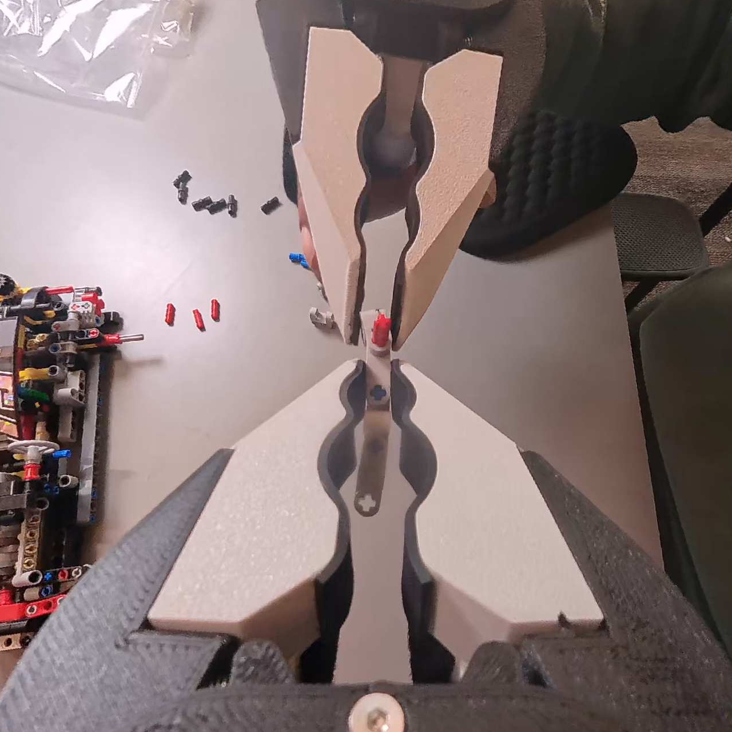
Looking at this photo, is the point at <302, 305> or the short red lego pin @ <381, 329> farther from where the picture was taken? -> the point at <302, 305>
Please report the distance between the lens and the grey bench @ <69, 168>. [inches] -> 16.2 inches
Which sits further from the lens, the point at <200, 363> or the point at <335, 402>? -> the point at <200, 363>
What's the extra depth of the point at <259, 222> beyond the point at <328, 193>, in inches? -> 9.4 inches
What's the camera depth reading for the point at <464, 565>, in inches? -> 2.7 inches
What distance separates the point at <54, 129> from the camera, in inches? -> 16.9 inches
What's the distance between the short red lego pin @ <381, 329> and the grey bench @ <69, 168>, in inches? -> 16.0 inches
Checking: how far is the point at <302, 305> from the point at <335, 402>, in inches? -> 10.0 inches
